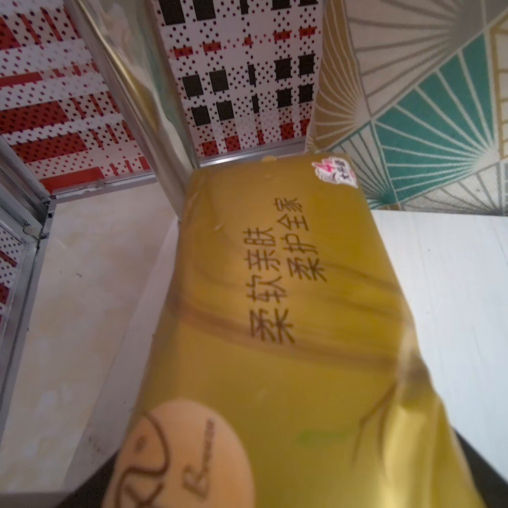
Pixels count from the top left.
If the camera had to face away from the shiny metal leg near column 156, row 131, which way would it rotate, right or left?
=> Right
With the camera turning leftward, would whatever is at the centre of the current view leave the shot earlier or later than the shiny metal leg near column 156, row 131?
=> Earlier
